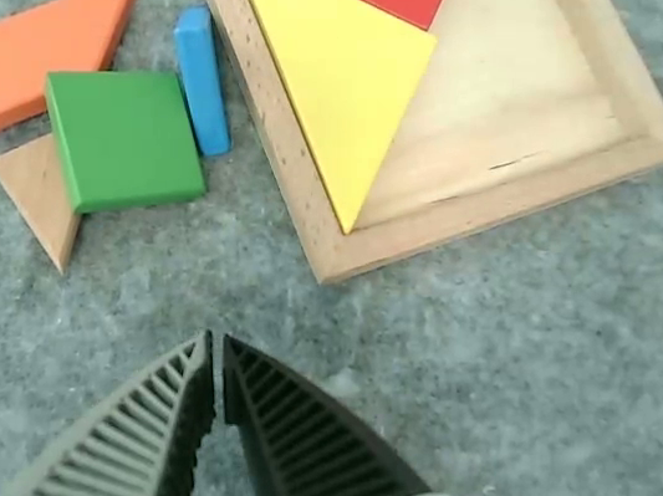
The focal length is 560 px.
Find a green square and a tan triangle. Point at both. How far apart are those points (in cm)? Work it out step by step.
Green square: pixel (121, 122), depth ~ 14.7 cm
Tan triangle: pixel (26, 170), depth ~ 14.7 cm
Difference across the image ~ 2.7 cm
Depth difference = 14.7 - 14.7 = 0.0 cm
Straight-line distance = sqrt(difference across the image**2 + depth difference**2) = sqrt(2.7**2 + 0.0**2) = 2.7 cm
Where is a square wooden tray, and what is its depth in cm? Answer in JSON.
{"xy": [539, 108], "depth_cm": 17.1}
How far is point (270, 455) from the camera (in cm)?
9.5
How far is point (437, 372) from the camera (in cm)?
15.3
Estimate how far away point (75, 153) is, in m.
0.144
